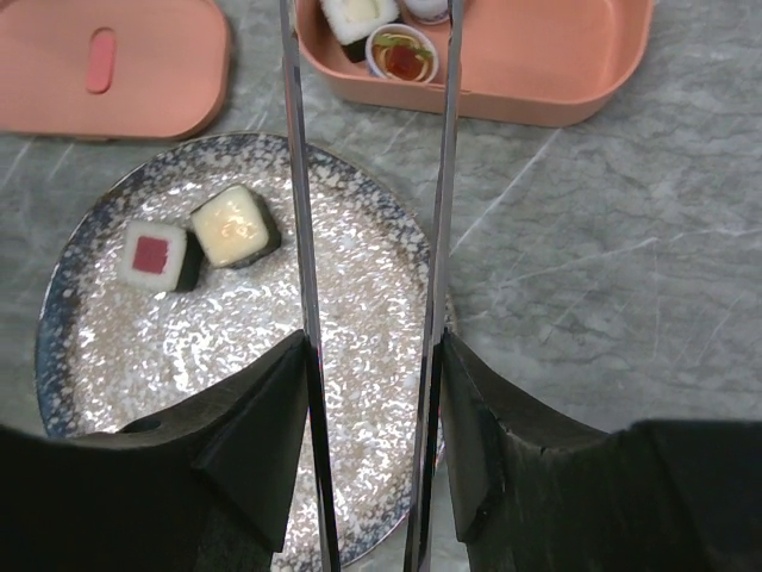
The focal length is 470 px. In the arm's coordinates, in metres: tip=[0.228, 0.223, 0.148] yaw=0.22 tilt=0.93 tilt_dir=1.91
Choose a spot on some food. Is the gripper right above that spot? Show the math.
Food: at (233, 225)
Going straight down, the gripper lands at: (419, 324)
Offset right in the image: about -0.106 m
Offset up in the image: about 0.058 m
Image right, in the arm's axes = (cos(yaw), sin(yaw)) = (cos(0.22), sin(0.22)) = (0.976, 0.218)
Image up, in the arm's axes = (-sin(yaw), cos(yaw)) = (-0.218, 0.976)
Move = offset right * image right + offset up * image up = -0.106 * (0.976, 0.218) + 0.058 * (-0.218, 0.976) = (-0.116, 0.034) m
Target = tip + move = (0.228, 0.223) + (-0.116, 0.034) = (0.112, 0.257) m
Length of the move = sqrt((-0.116)^2 + 0.034^2) = 0.121 m
Lined up (within 0.02 m)? 0.121 >= 0.02, so no
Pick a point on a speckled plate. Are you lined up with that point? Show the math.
Speckled plate: at (123, 350)
Going straight down, the gripper lands at: (419, 324)
Offset right in the image: about -0.196 m
Offset up in the image: about -0.018 m
Image right, in the arm's axes = (cos(yaw), sin(yaw)) = (cos(0.22), sin(0.22)) = (0.976, 0.218)
Image up, in the arm's axes = (-sin(yaw), cos(yaw)) = (-0.218, 0.976)
Move = offset right * image right + offset up * image up = -0.196 * (0.976, 0.218) + (-0.018) * (-0.218, 0.976) = (-0.187, -0.060) m
Target = tip + move = (0.228, 0.223) + (-0.187, -0.060) = (0.041, 0.163) m
Length of the move = sqrt((-0.187)^2 + (-0.060)^2) = 0.196 m
Lined up (within 0.02 m)? 0.196 >= 0.02, so no
